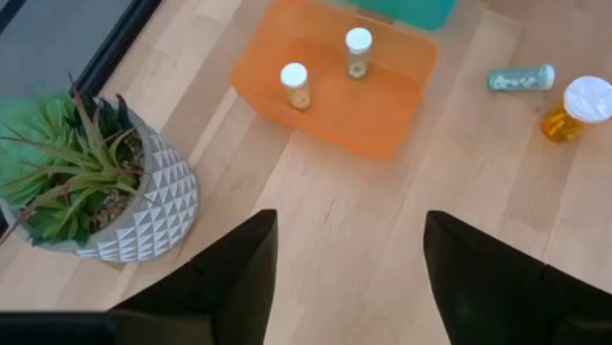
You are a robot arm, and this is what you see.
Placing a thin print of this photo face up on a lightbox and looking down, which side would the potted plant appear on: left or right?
Left.

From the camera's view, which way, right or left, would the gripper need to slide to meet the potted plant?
Left.

